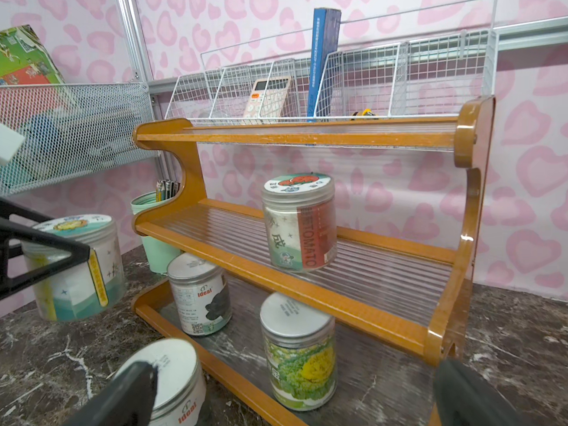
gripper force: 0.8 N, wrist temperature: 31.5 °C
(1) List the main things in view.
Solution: jars, brown shelf rack, wire baskets, calculator, blue box, dark marbled surface
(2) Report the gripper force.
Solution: 0.8 N
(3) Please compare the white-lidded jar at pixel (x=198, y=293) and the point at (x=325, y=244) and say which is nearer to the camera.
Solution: The point at (x=325, y=244).
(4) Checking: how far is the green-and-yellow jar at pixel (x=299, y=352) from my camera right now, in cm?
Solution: 30.2 cm.
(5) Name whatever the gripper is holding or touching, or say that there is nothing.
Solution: nothing
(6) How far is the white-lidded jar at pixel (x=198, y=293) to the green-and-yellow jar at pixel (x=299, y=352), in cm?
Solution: 19.5 cm.
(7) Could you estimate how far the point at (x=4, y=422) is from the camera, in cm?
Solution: 38.5 cm.
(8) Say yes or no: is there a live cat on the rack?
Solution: no
